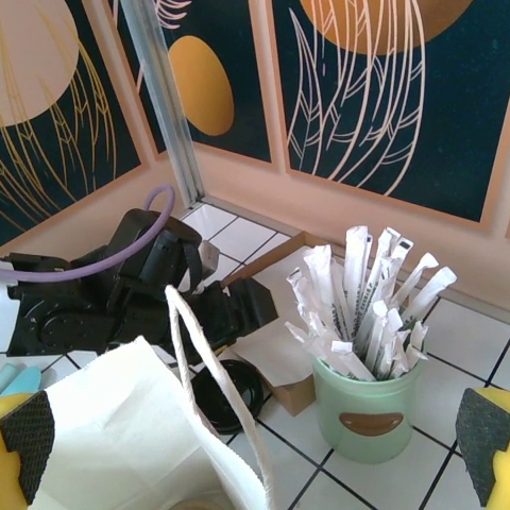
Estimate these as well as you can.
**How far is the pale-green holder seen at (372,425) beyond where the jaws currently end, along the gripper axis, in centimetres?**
21.2 centimetres

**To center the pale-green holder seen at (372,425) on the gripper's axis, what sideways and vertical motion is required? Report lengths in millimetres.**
117 millimetres right / 240 millimetres down

